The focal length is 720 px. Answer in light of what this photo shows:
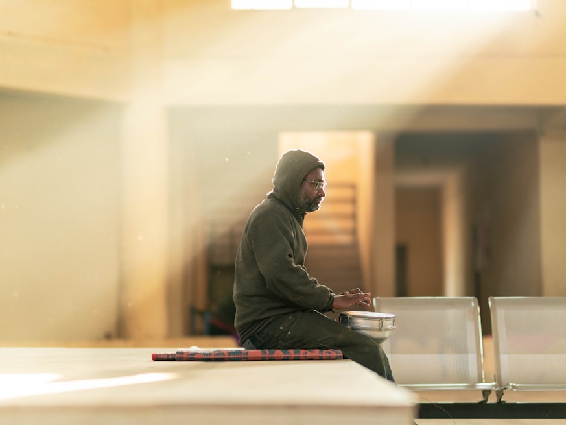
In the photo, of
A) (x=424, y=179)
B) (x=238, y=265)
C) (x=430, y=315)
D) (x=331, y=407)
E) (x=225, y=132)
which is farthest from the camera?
(x=424, y=179)

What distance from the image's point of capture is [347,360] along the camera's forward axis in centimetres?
400

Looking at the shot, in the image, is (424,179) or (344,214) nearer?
(344,214)

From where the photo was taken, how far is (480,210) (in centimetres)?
1785

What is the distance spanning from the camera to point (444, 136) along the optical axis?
1631 cm

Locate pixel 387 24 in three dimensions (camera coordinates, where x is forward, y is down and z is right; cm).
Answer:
(1090, -286, 159)

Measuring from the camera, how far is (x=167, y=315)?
11737mm

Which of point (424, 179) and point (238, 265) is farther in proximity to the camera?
point (424, 179)

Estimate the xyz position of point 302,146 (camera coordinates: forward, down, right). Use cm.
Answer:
(1659, -151, 45)

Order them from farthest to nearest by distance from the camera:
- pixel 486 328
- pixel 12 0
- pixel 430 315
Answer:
pixel 486 328 > pixel 12 0 > pixel 430 315

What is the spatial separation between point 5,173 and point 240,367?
881 centimetres

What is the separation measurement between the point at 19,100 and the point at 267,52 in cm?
383

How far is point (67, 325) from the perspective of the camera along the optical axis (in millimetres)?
11730

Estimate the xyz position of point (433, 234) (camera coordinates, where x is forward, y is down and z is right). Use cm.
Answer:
(2503, 77, 526)

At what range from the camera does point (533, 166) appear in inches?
513

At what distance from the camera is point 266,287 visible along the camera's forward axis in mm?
4200

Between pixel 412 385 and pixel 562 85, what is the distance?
7.18 metres

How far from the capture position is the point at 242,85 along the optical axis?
1080 centimetres

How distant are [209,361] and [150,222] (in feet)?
23.1

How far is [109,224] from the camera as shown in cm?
1185

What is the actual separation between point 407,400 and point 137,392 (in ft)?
3.61

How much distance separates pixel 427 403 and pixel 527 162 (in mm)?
9168

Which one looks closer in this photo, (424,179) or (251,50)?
(251,50)
